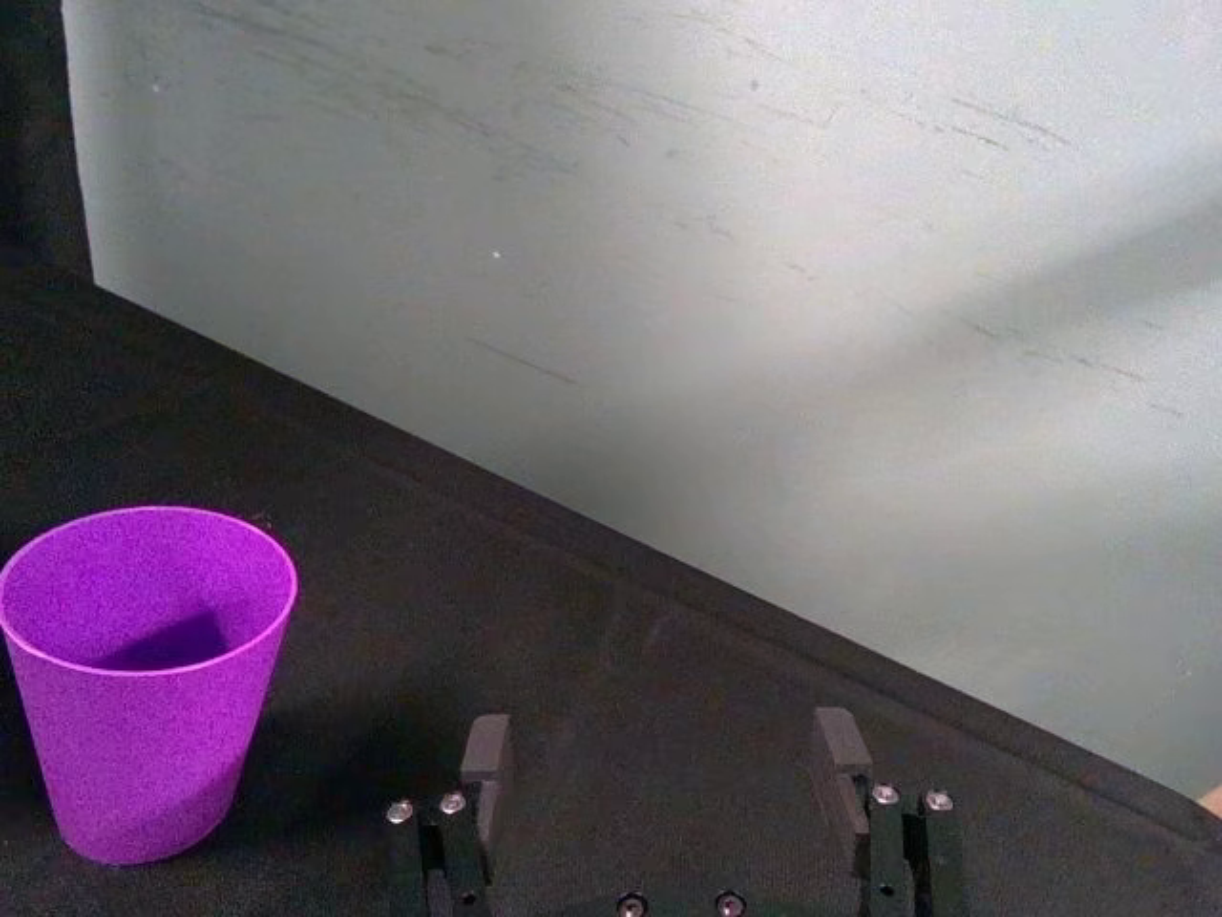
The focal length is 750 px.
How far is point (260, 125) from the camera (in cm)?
73.9
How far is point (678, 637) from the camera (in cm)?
36.2
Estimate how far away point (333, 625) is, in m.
0.307
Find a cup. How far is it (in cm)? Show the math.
Position in the image: (146, 612)
Edges: (123, 510), (212, 828)
Span in pixels = √((212 − 123)² + (828 − 510)²) = 330 px
Actual span ≈ 9.5 cm
Depth = focal length × actual span / span in pixels = 750 × 9.5 / 330 = 21.6 cm
